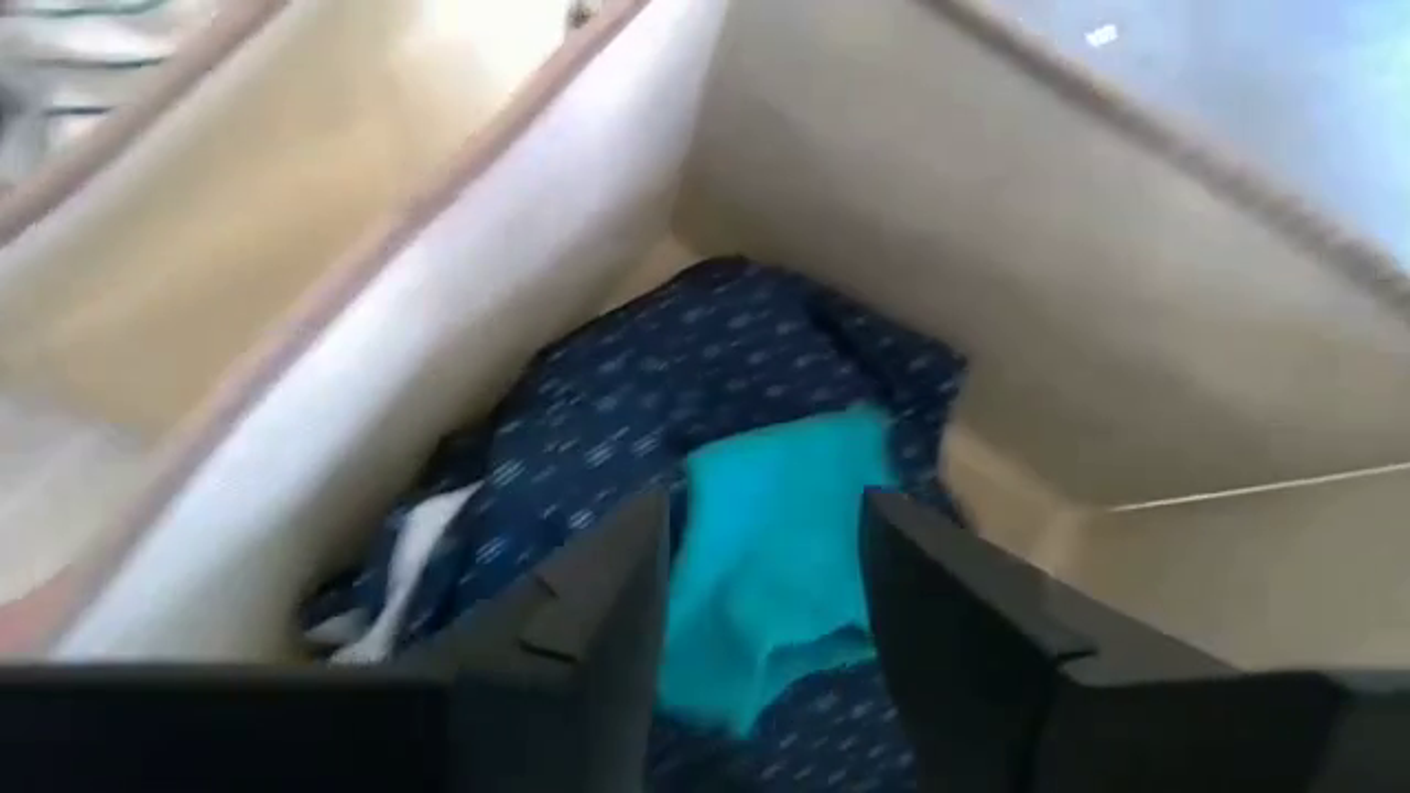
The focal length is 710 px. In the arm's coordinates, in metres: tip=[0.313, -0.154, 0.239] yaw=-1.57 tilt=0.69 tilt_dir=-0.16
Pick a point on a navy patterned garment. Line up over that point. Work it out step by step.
Navy patterned garment: pixel (659, 397)
Where the gripper would land: (685, 580)
Gap right in the picture ~ -0.010 m
Gap up in the picture ~ 0.063 m
Picture right, in the arm's axes = (cos(yaw), sin(yaw)) = (cos(-1.57), sin(-1.57)) = (0.001, -1.000)
Picture up, in the arm's axes = (-sin(yaw), cos(yaw)) = (1.000, 0.001)
Move = gap right * picture right + gap up * picture up = -0.010 * (0.001, -1.000) + 0.063 * (1.000, 0.001) = (0.063, 0.010) m
Target = tip + move = (0.313, -0.154) + (0.063, 0.010) = (0.376, -0.144) m
Distance to move = sqrt(0.063**2 + 0.010**2) = 0.064 m
Lined up before moving (within 0.02 m)? 0.064 >= 0.02, so no
